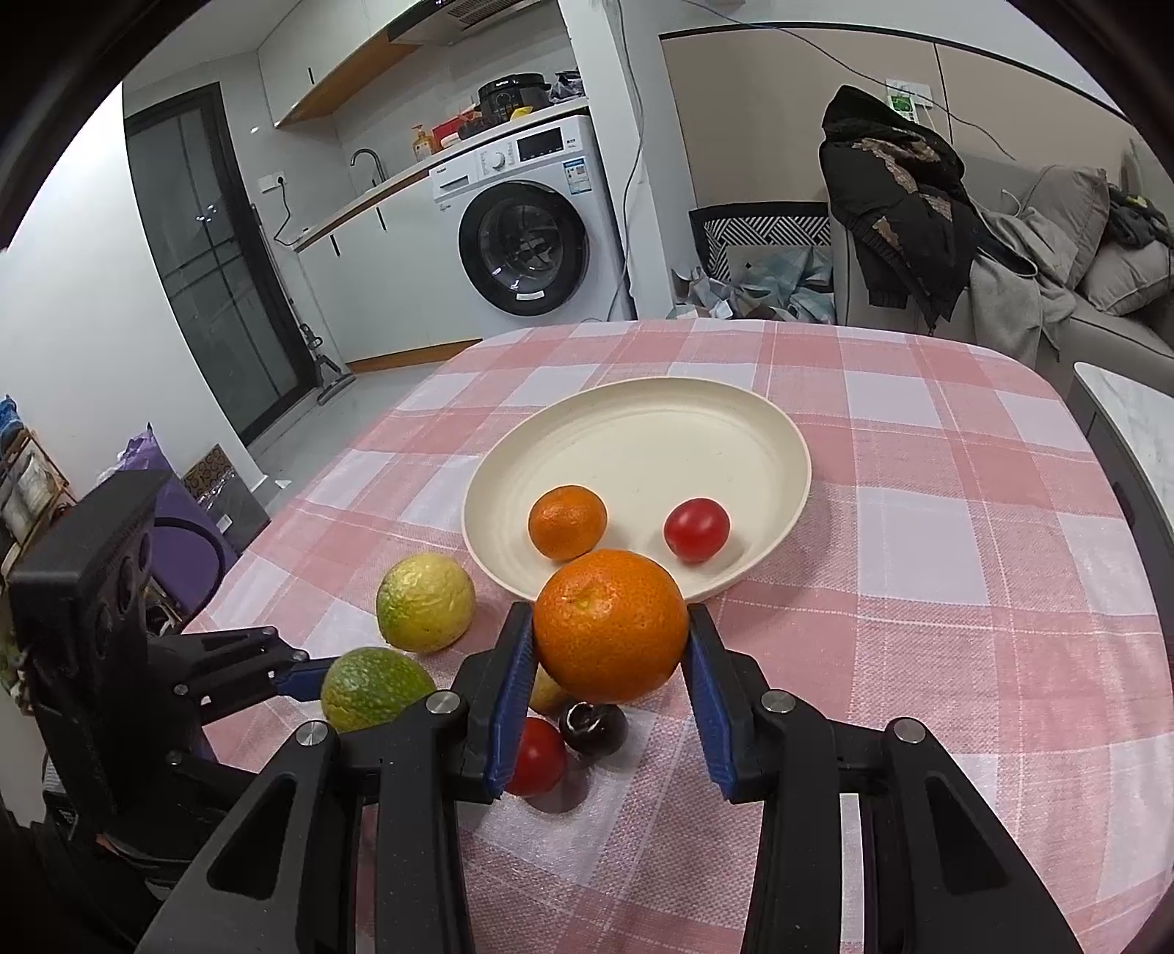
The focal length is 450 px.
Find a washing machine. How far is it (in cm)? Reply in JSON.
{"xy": [527, 220], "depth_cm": 131.8}
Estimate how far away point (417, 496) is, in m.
0.319
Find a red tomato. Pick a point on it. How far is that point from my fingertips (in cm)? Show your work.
Where the fingertips would meet: at (612, 632), depth ≈ 12.9 cm
Red tomato: at (698, 525), depth ≈ 20.3 cm
Forward = object depth − fingertip depth = 20.3 − 12.9 = 7.4 cm
Right of the fingertips ≈ 4.0 cm
Down from the fingertips ≈ -2.9 cm
Straight-line distance = √(forward² + right² + down²) = √(7.4² + 4.0² + (-2.9)²) = 8.9 cm
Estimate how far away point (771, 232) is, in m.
1.389
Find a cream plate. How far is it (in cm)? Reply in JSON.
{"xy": [654, 445], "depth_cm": 29.0}
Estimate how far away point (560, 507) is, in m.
0.214
